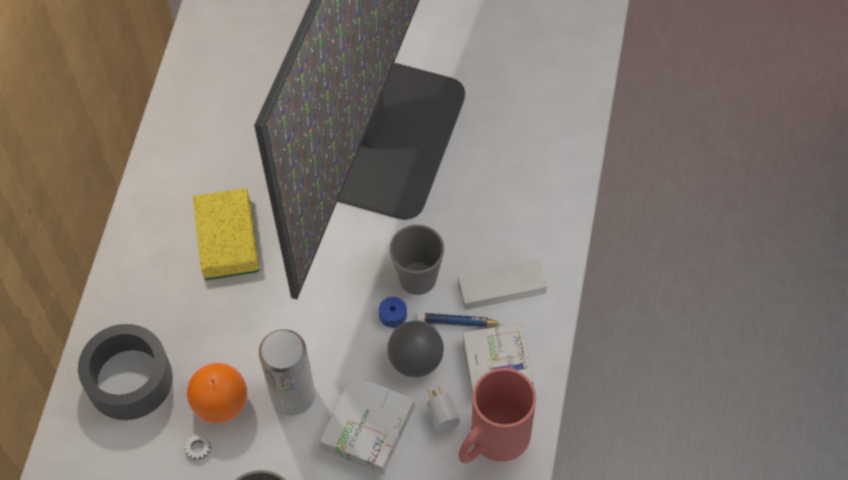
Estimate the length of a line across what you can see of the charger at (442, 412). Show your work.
Actual size ≈ 5.3 cm
Opposite edges: (433, 390), (450, 430)
Size in the image = sqrt((450 - 433)^2 + (430 - 390)^2) = 43 px
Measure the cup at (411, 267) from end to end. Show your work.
Actual size ≈ 8.4 cm
Opposite edges: (406, 291), (422, 225)
Size in the image = sqrt((422 - 406)^2 + (291 - 225)^2) = 68 px
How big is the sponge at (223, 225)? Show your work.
Actual size ≈ 11.0 cm
Opposite edges: (219, 192), (231, 276)
Size in the image = sqrt((231 - 219)^2 + (276 - 192)^2) = 85 px
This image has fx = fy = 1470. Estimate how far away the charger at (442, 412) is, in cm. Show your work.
Depth = focal length * actual size / size in the image = 1470 * 5.3 / 43 = 181.2 cm
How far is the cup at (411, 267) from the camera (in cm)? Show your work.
Depth = focal length * actual size / size in the image = 1470 * 8.4 / 68 = 181.6 cm
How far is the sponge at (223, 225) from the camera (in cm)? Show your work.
Depth = focal length * actual size / size in the image = 1470 * 11.0 / 85 = 190.2 cm
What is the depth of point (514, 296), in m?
1.778
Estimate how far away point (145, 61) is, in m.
2.492
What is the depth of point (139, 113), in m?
2.507
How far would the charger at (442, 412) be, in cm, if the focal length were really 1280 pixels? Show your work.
Depth = focal length * actual size / size in the image = 1280 * 5.3 / 43 = 157.8 cm
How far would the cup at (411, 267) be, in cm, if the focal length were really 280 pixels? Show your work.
Depth = focal length * actual size / size in the image = 280 * 8.4 / 68 = 34.6 cm
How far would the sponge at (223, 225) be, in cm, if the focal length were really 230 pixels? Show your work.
Depth = focal length * actual size / size in the image = 230 * 11.0 / 85 = 29.8 cm
